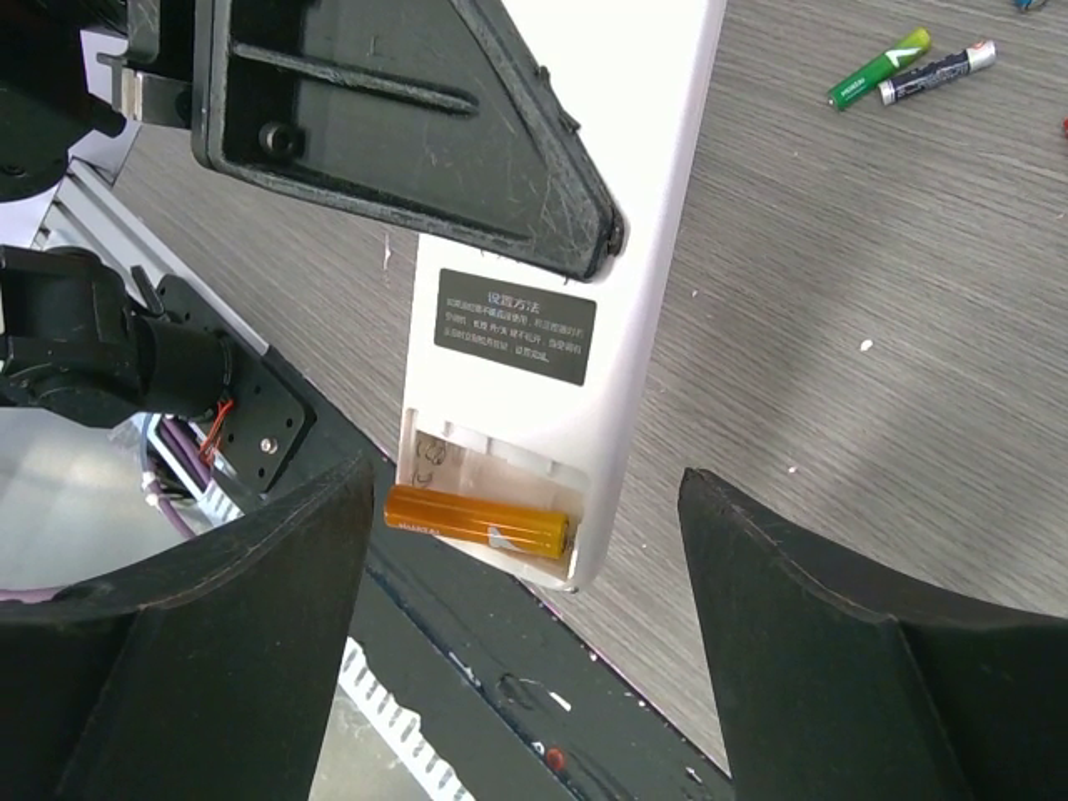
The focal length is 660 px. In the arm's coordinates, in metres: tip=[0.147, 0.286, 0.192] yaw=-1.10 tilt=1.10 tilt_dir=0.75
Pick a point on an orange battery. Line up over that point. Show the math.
Orange battery: at (506, 526)
Going straight down, the gripper lands at: (524, 478)
Offset right in the picture ≈ 0.001 m
Offset up in the picture ≈ -0.011 m
Picture right, in the arm's axes = (cos(yaw), sin(yaw)) = (cos(-1.10), sin(-1.10)) = (0.454, -0.891)
Picture up, in the arm's axes = (-sin(yaw), cos(yaw)) = (0.891, 0.454)
Move = offset right × picture right + offset up × picture up = 0.001 × (0.454, -0.891) + (-0.011) × (0.891, 0.454) = (-0.009, -0.006) m
Target = tip + move = (0.147, 0.286) + (-0.009, -0.006) = (0.138, 0.280) m
Length of the move = √((-0.009)² + (-0.006)²) = 0.011 m
Lined up before moving (within 0.02 m)? 0.011 < 0.02, so yes
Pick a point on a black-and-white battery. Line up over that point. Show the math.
Black-and-white battery: at (977, 57)
Going straight down, the gripper lands at: (524, 478)
Offset right in the picture ≈ 0.116 m
Offset up in the picture ≈ 0.173 m
Picture right, in the arm's axes = (cos(yaw), sin(yaw)) = (cos(-1.10), sin(-1.10)) = (0.454, -0.891)
Picture up, in the arm's axes = (-sin(yaw), cos(yaw)) = (0.891, 0.454)
Move = offset right × picture right + offset up × picture up = 0.116 × (0.454, -0.891) + 0.173 × (0.891, 0.454) = (0.207, -0.025) m
Target = tip + move = (0.147, 0.286) + (0.207, -0.025) = (0.354, 0.261) m
Length of the move = √(0.207² + (-0.025)²) = 0.209 m
Lined up before moving (within 0.02 m)? 0.209 ≥ 0.02, so no
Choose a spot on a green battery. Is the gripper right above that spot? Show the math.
Green battery: at (913, 45)
Going straight down, the gripper lands at: (524, 478)
Offset right in the picture ≈ 0.095 m
Offset up in the picture ≈ 0.185 m
Picture right, in the arm's axes = (cos(yaw), sin(yaw)) = (cos(-1.10), sin(-1.10)) = (0.454, -0.891)
Picture up, in the arm's axes = (-sin(yaw), cos(yaw)) = (0.891, 0.454)
Move = offset right × picture right + offset up × picture up = 0.095 × (0.454, -0.891) + 0.185 × (0.891, 0.454) = (0.208, -0.001) m
Target = tip + move = (0.147, 0.286) + (0.208, -0.001) = (0.355, 0.285) m
Length of the move = √(0.208² + (-0.001)²) = 0.208 m
Lined up (within 0.02 m)? 0.208 ≥ 0.02, so no
